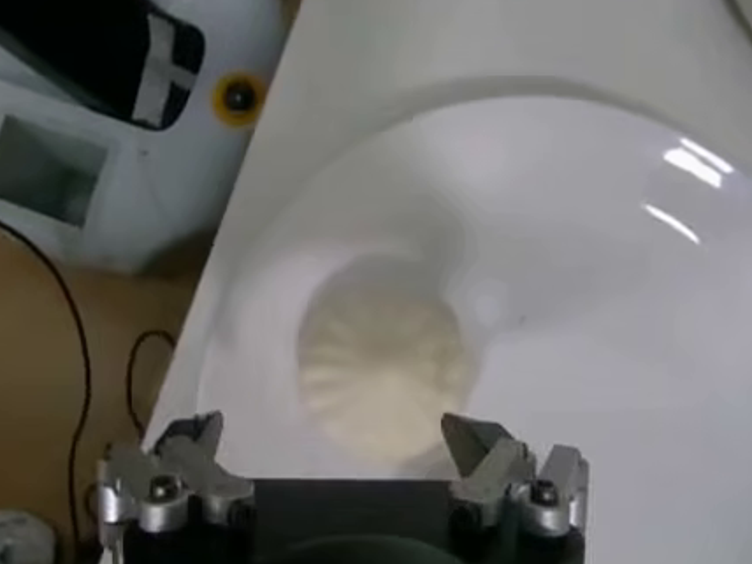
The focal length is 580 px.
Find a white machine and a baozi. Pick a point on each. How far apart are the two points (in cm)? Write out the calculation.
White machine: pixel (129, 180), depth ≈ 83.5 cm
Baozi: pixel (378, 354), depth ≈ 24.1 cm
Difference across the image ≈ 34.3 cm
Depth difference = 83.5 − 24.1 = 59.4 cm
Distance = √(difference across the image² + depth difference²) = √(34.3² + 59.4²) = 68.6 cm
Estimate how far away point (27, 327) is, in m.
1.063
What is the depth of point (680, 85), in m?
0.306
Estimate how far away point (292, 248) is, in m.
0.279
